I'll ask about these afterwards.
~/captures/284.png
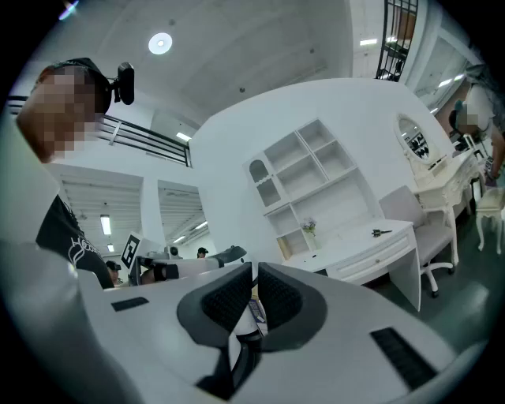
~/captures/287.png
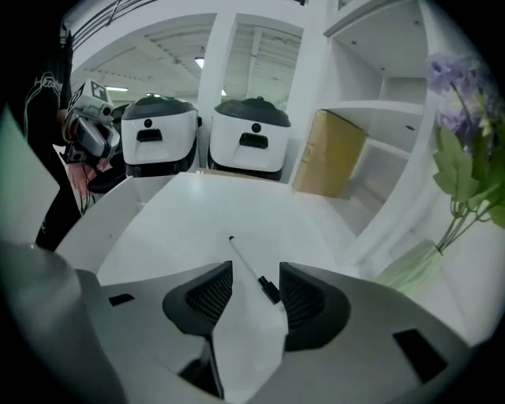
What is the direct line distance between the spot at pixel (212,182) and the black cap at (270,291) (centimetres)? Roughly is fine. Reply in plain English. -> In the real scene, the spot at pixel (212,182) and the black cap at (270,291) are separated by 29 centimetres, point to point.
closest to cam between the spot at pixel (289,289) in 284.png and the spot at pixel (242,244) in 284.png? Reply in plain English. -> Between the spot at pixel (242,244) in 284.png and the spot at pixel (289,289) in 284.png, the nearer to the camera turns out to be the spot at pixel (289,289) in 284.png.
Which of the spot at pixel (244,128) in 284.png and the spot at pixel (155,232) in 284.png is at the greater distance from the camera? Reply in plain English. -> Between the spot at pixel (244,128) in 284.png and the spot at pixel (155,232) in 284.png, the object deeper in the scene is the spot at pixel (244,128) in 284.png.
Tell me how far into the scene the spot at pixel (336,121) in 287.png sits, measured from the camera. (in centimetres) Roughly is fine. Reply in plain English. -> The range from the camera to the spot at pixel (336,121) in 287.png is 22 centimetres.
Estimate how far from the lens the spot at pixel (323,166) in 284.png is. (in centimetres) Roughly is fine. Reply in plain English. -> From where the picture was taken, the spot at pixel (323,166) in 284.png is about 120 centimetres away.
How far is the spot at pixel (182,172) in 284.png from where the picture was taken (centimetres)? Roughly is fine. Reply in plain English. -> The spot at pixel (182,172) in 284.png lies at roughly 204 centimetres from the camera.
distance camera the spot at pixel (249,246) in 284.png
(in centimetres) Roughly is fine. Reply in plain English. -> The range from the camera to the spot at pixel (249,246) in 284.png is 161 centimetres.
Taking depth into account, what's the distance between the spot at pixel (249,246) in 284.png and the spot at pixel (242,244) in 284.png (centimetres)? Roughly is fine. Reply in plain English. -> Measured in 3D, the distance from the spot at pixel (249,246) in 284.png to the spot at pixel (242,244) in 284.png is 11 centimetres.
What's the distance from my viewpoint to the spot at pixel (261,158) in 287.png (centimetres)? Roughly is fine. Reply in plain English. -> The camera depth at the spot at pixel (261,158) in 287.png is 73 centimetres.
